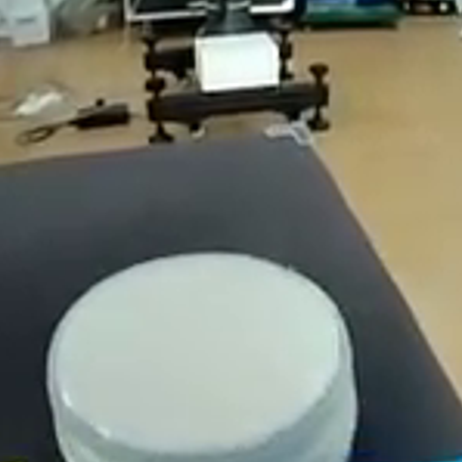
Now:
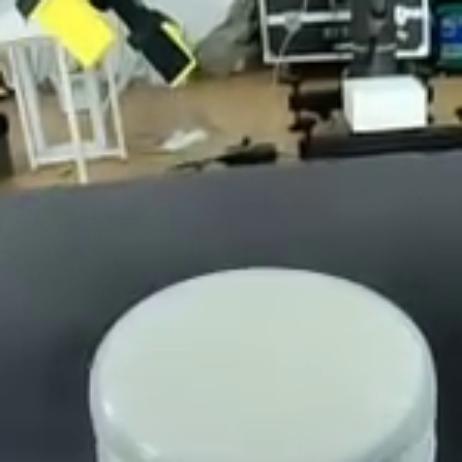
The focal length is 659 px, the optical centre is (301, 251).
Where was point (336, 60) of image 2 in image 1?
[191, 17]
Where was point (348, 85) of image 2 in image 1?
[201, 43]
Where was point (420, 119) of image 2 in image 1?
[272, 77]
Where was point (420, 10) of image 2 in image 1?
out of view
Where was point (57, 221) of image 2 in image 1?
out of view
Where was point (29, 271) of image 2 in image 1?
out of view
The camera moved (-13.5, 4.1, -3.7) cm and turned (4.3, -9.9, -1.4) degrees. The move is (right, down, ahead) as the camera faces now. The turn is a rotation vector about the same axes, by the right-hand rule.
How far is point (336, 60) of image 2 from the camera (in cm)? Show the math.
In image 1: (191, 17)
Lens distortion: too large to triangulate
Depth ≈ 346.0 cm
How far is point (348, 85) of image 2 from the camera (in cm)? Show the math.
In image 1: (201, 43)
Lens distortion: too large to triangulate
Depth ≈ 250.6 cm
